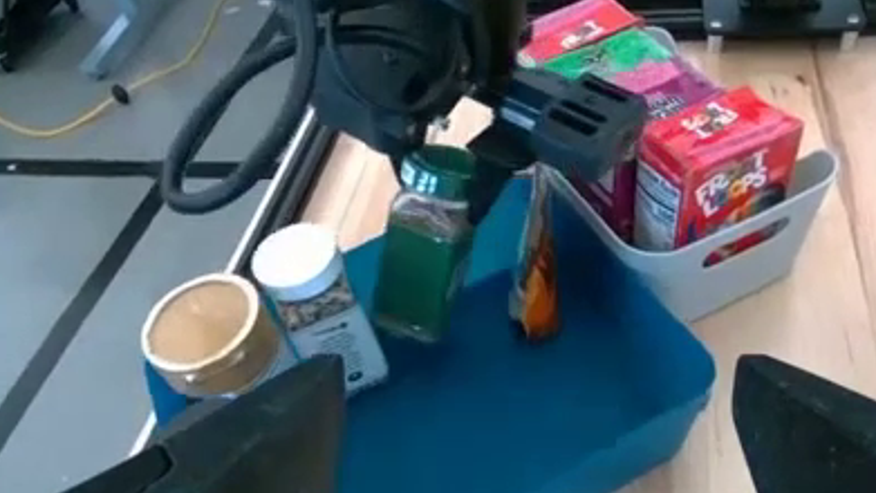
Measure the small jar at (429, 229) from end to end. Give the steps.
Physical size ≈ 10.9 cm
Opposite edges: (409, 336), (446, 147)
Size in pixels = √((446 - 409)² + (336 - 147)²) = 193 px
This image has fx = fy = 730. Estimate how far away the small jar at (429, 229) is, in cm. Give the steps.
Depth = focal length · physical size / size in pixels = 730 · 10.9 / 193 = 41.2 cm
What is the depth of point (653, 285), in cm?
39.6
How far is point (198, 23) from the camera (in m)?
2.627
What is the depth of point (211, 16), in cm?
265.4
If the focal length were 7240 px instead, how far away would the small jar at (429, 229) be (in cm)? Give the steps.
Depth = focal length · physical size / size in pixels = 7240 · 10.9 / 193 = 408.9 cm
